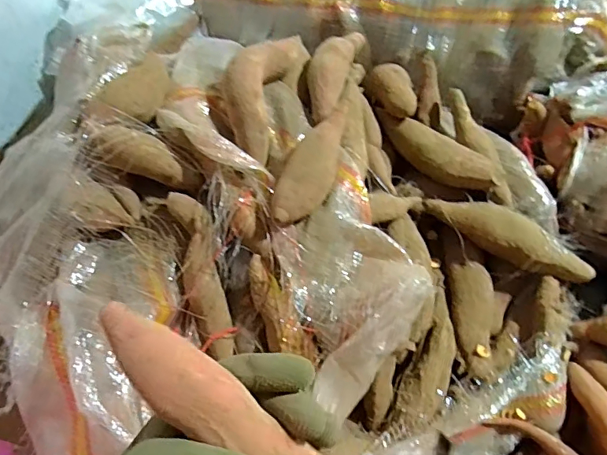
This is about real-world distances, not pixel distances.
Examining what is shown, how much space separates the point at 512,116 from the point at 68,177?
0.626 m

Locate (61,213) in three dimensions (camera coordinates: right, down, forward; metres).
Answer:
(-0.249, -0.014, 0.473)

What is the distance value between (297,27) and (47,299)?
1.659 ft

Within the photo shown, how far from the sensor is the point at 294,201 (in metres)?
0.469

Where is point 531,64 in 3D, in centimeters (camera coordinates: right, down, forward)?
(31.8, -22.7, 66.1)

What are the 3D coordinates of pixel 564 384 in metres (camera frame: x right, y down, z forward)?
(0.271, 0.164, 0.495)

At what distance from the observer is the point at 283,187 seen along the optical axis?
47.6 cm

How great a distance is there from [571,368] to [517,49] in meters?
0.423

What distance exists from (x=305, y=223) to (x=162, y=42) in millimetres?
439

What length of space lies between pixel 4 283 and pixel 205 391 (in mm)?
347

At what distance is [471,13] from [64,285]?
2.071 feet

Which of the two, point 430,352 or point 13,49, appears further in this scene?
point 13,49

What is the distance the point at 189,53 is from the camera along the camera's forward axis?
1.967 ft

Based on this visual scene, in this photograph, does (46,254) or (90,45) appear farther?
(90,45)

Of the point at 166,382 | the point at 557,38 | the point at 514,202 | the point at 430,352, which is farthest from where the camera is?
the point at 557,38

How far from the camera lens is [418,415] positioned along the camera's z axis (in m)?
0.495

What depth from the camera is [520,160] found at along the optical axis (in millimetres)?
591

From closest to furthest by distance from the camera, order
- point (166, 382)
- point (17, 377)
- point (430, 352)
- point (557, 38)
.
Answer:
point (166, 382) → point (17, 377) → point (430, 352) → point (557, 38)

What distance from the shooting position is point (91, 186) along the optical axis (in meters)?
0.483

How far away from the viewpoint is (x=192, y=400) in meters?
0.250

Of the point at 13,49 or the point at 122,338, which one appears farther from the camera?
the point at 13,49

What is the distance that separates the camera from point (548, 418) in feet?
1.595

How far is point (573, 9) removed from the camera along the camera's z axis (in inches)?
24.81
